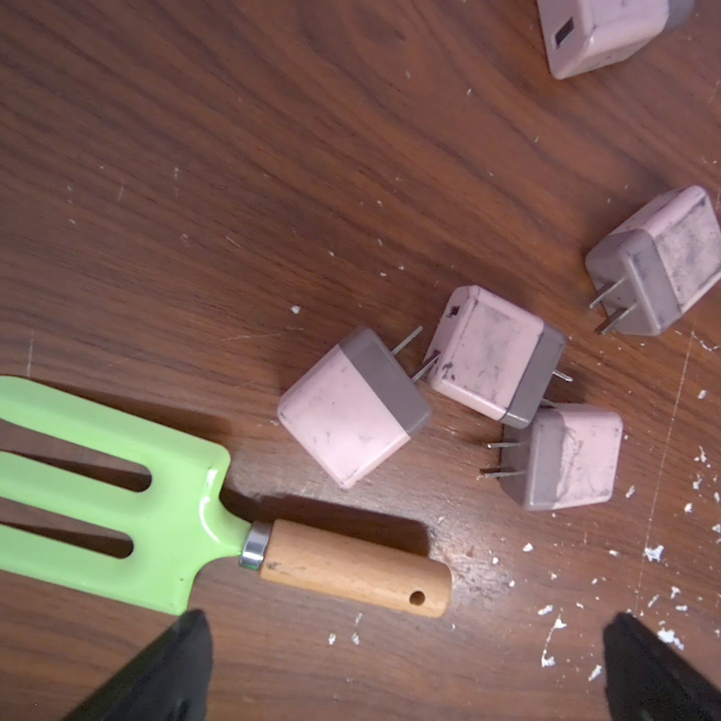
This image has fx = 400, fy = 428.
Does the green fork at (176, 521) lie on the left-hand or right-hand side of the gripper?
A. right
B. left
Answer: B
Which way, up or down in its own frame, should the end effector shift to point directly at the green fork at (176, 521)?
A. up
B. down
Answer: B
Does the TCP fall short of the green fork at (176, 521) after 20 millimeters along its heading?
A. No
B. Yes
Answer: B
